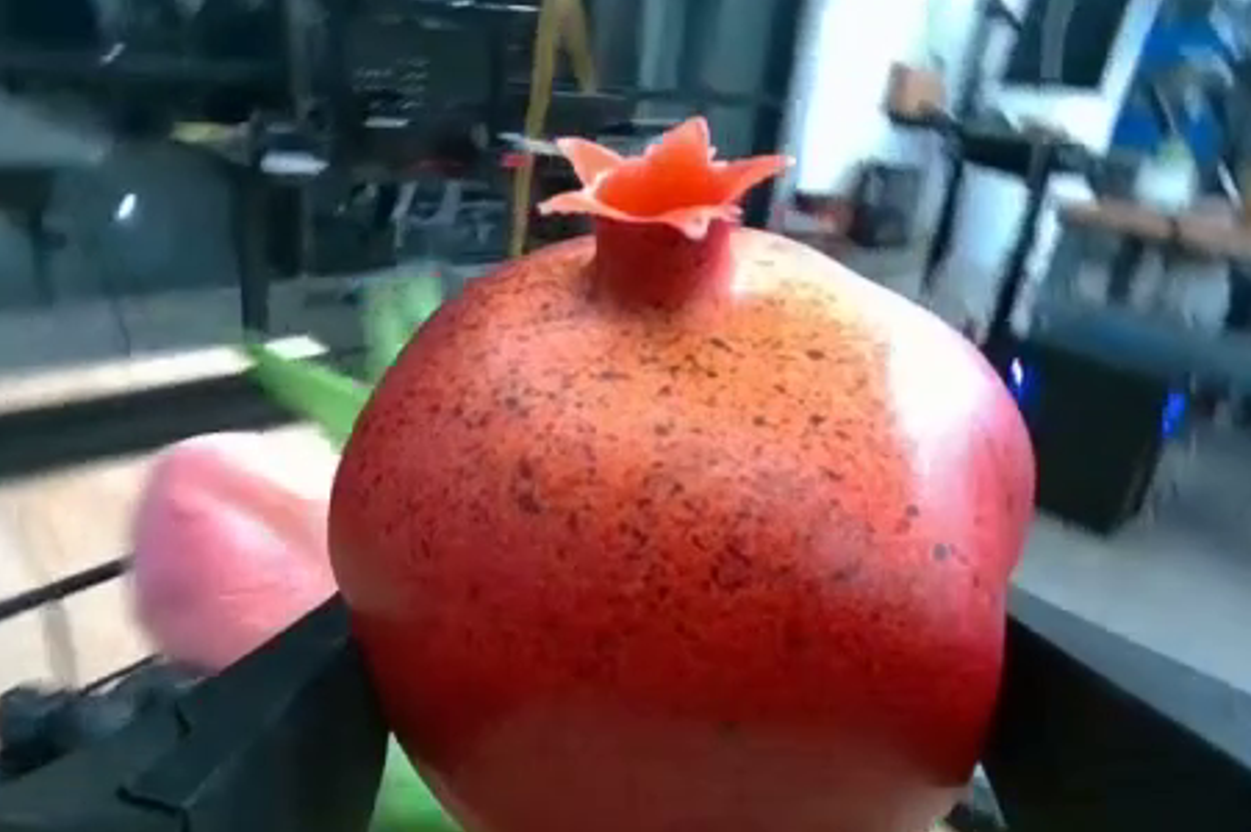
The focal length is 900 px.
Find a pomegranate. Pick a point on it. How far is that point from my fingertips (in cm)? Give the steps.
Where the fingertips would meet: at (678, 617), depth ≈ 10.9 cm
Pomegranate: at (680, 508), depth ≈ 7.4 cm
Forward = object depth - fingertip depth = 7.4 - 10.9 = -3.5 cm
Right of the fingertips ≈ -0.3 cm
Down from the fingertips ≈ -1.5 cm
Straight-line distance = √(forward² + right² + down²) = √((-3.5)² + (-0.3)² + (-1.5)²) = 3.8 cm
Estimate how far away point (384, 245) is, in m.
3.592
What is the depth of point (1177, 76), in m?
2.942
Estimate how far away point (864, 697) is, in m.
0.075
